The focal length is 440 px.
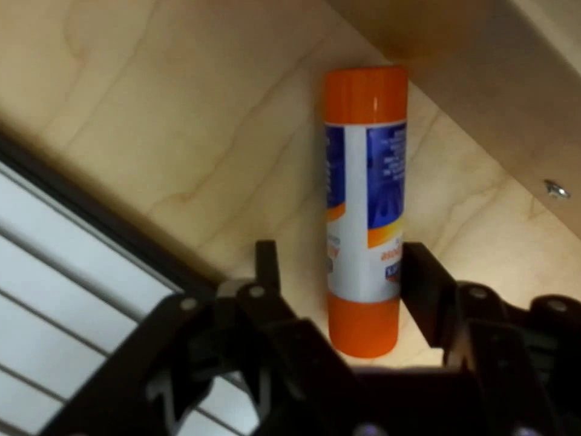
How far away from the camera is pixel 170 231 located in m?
0.16

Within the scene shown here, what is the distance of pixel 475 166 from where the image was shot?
18.0 cm

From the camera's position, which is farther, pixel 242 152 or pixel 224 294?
pixel 242 152

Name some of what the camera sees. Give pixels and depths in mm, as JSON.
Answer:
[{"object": "glue stick", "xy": [365, 206], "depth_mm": 148}]

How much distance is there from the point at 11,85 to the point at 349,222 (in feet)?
0.39

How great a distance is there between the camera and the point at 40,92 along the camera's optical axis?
5.48 inches

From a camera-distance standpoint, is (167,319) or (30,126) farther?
(30,126)

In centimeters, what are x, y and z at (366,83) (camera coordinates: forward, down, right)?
(13.7, -4.1, 2.3)

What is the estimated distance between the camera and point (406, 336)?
0.658 ft

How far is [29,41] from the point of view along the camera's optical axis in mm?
134

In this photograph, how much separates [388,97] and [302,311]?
9.1 cm

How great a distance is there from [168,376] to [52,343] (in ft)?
0.27

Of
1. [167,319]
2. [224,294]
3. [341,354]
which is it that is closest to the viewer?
[167,319]

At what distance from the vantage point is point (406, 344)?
7.94 inches

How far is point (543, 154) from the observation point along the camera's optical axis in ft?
0.45

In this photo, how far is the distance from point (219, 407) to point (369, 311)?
0.07 meters

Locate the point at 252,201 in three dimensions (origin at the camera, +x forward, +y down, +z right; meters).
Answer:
(0.164, -0.006, -0.014)

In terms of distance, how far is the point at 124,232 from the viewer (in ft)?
0.50
